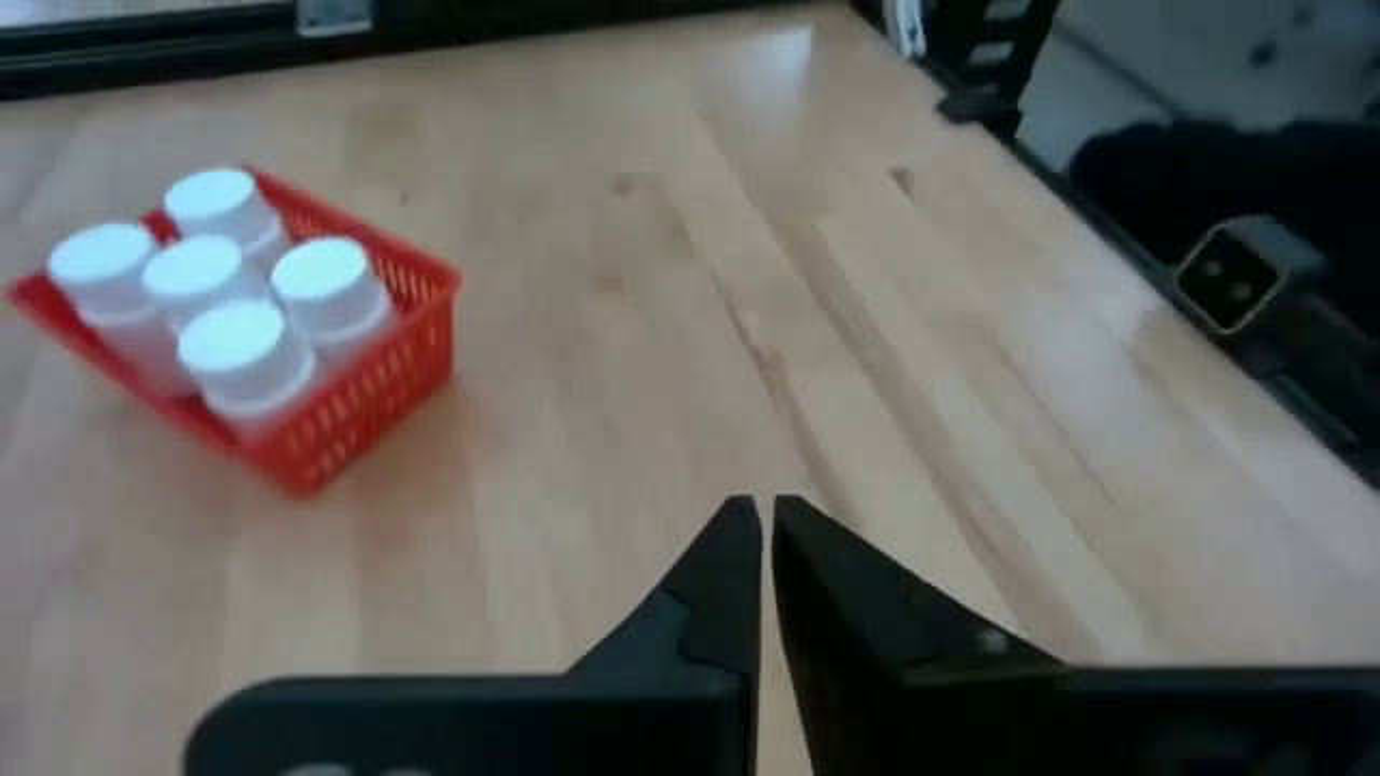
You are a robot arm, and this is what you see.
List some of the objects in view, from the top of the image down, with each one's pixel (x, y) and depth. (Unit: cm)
white plastic bottle: [225, 201], 29.6 cm
white plastic bottle: [98, 270], 26.9 cm
white plastic bottle: [195, 274], 26.5 cm
white plastic bottle: [330, 289], 26.3 cm
white plastic bottle: [251, 367], 24.7 cm
red plastic basket: [369, 397], 28.8 cm

